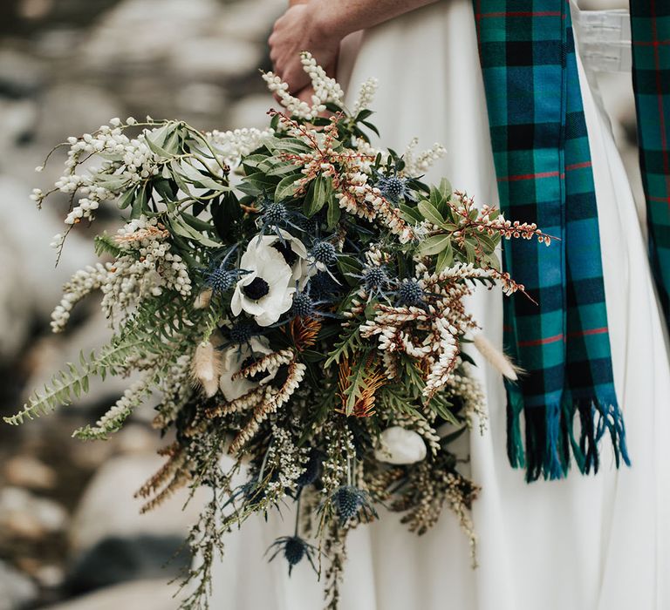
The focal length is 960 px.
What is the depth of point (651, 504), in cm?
97.3
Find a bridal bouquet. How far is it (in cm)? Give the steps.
Pixel: (285, 319)
Edge pixels: (176, 123), (420, 532)
Size in the image = sqrt((420 - 176)^2 + (532 - 123)^2) = 476 px
True size ≈ 44.6 cm
Depth = focal length * true size / size in the image = 960 * 44.6 / 476 = 89.9 cm
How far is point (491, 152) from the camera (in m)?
1.001
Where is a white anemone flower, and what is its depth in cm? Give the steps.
Pixel: (263, 284)
Edge pixels: (263, 325), (264, 243)
Size in the image = sqrt((264 - 263)^2 + (325 - 243)^2) = 82 px
True size ≈ 7.4 cm
Depth = focal length * true size / size in the image = 960 * 7.4 / 82 = 86.6 cm
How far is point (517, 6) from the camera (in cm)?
95.4
